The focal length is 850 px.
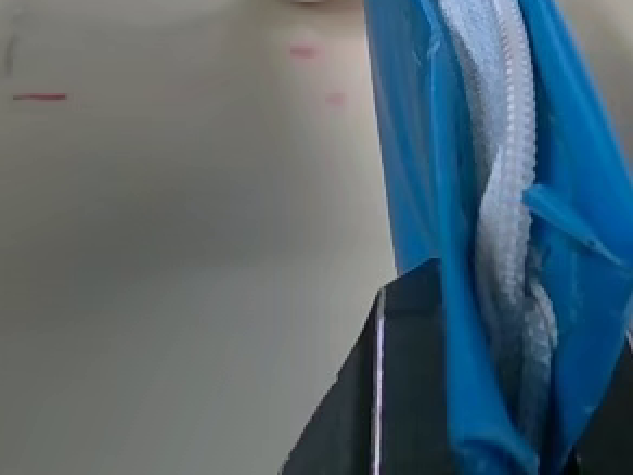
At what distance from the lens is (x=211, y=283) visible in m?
0.196

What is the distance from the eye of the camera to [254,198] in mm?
218

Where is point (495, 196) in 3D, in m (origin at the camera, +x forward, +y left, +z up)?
(0.076, -0.016, 0.004)

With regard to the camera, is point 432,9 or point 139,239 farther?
point 139,239

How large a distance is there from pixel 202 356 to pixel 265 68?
0.115 metres

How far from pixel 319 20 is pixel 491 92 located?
0.689 feet

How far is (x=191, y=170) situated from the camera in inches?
9.02

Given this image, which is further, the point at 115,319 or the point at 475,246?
the point at 115,319

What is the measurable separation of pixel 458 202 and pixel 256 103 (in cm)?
17.6

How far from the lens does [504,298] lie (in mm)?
72

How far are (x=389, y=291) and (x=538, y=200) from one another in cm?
1.9

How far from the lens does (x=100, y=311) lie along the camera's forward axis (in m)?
0.192

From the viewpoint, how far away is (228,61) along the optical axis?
270 mm

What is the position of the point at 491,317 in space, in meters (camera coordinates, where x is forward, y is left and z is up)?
(0.073, -0.015, -0.007)

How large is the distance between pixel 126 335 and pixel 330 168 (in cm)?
7.1

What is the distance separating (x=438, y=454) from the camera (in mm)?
63

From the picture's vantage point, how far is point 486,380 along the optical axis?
0.220 ft

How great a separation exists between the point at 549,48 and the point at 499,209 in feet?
0.063

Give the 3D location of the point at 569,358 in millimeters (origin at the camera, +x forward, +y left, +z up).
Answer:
(67, -20, -10)

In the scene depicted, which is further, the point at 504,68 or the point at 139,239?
the point at 139,239

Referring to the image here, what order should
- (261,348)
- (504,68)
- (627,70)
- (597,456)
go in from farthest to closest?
(627,70) > (261,348) > (504,68) > (597,456)

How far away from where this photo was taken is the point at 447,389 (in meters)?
0.068

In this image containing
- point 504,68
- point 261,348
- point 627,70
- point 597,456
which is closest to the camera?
point 597,456
